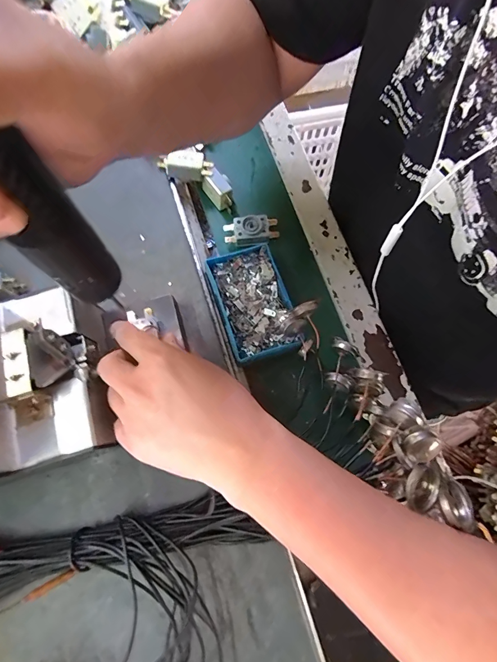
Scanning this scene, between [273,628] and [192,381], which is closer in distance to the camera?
[192,381]

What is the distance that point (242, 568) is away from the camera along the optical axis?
0.290 metres

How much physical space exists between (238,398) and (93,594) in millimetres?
220

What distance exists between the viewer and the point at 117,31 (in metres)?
0.414

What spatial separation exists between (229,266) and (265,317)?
0.067 meters

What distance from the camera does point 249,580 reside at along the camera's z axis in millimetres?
288

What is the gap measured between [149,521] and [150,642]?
9.2cm

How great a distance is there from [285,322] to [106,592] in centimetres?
26.8

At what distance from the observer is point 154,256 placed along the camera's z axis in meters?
0.370

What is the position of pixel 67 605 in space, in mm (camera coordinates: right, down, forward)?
(-147, 223, 288)

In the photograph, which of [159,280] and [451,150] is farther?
[159,280]

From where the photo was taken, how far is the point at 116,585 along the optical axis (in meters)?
0.288

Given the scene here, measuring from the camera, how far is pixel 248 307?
36.9 centimetres

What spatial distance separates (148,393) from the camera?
22.5 cm

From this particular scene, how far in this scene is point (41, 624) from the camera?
0.284 metres

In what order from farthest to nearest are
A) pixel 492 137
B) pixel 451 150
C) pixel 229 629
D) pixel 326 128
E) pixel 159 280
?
pixel 326 128 > pixel 159 280 > pixel 229 629 > pixel 451 150 > pixel 492 137

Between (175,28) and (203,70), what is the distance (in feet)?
0.133

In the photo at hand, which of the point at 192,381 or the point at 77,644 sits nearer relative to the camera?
the point at 192,381

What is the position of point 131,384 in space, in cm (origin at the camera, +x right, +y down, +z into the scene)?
(-7.6, 3.5, 23.2)

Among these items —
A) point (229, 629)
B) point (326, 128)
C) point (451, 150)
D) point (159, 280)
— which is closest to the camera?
point (451, 150)

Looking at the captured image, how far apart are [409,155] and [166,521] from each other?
1.109 feet

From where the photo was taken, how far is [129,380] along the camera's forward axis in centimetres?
23.5

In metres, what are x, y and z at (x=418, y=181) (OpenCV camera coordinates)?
(0.134, -0.118, 0.280)
